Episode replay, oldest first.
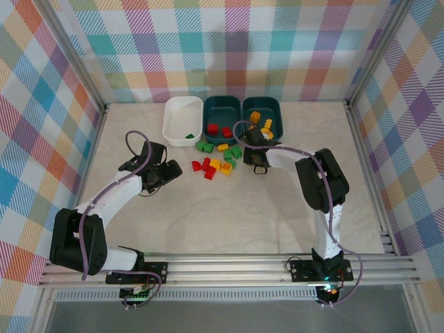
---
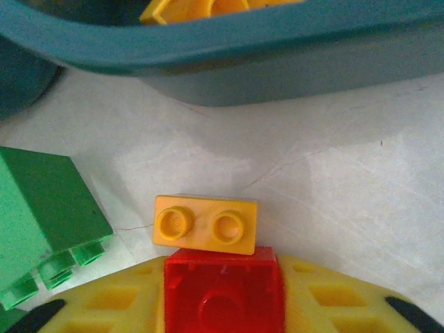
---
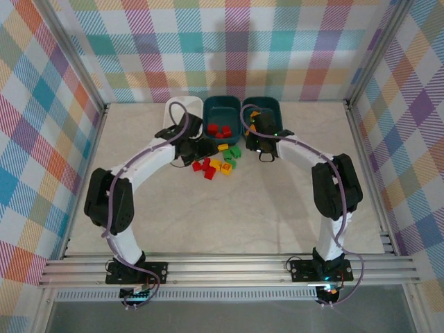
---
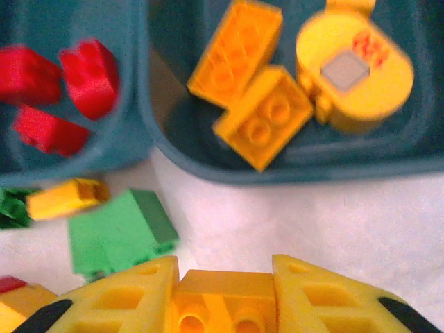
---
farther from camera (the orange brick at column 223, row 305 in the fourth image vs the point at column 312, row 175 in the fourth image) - The point at column 312, row 175 in the fourth image
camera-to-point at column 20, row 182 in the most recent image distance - 14 centimeters
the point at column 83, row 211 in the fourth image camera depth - 20 centimeters
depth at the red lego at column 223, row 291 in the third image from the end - 7 centimeters
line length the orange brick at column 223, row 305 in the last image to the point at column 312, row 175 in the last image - 6 centimeters
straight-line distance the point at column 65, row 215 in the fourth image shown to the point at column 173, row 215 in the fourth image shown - 8 centimeters
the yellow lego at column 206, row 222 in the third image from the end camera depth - 8 centimeters
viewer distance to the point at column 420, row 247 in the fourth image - 15 centimeters
